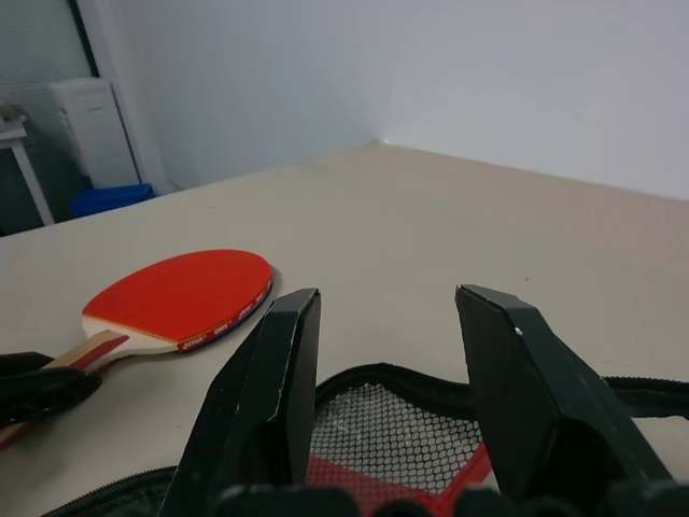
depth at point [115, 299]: 353 mm.
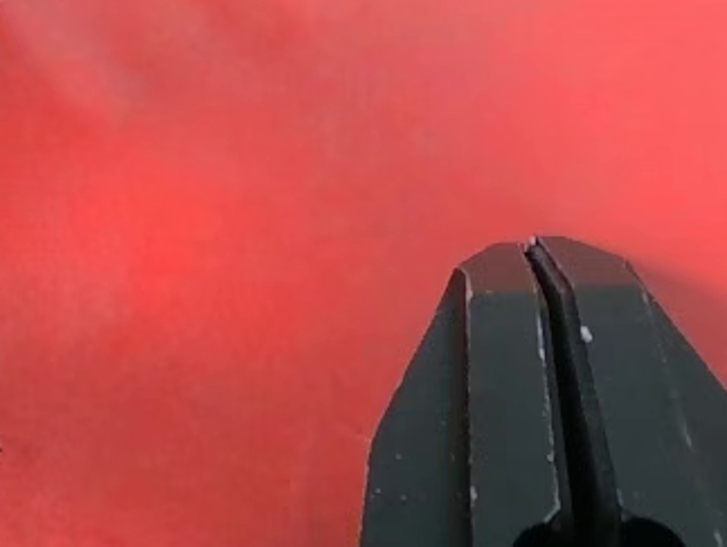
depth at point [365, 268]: 108 mm.
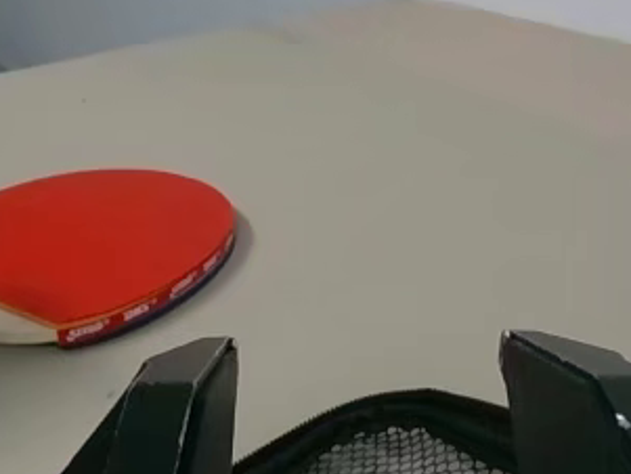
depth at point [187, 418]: 71 mm.
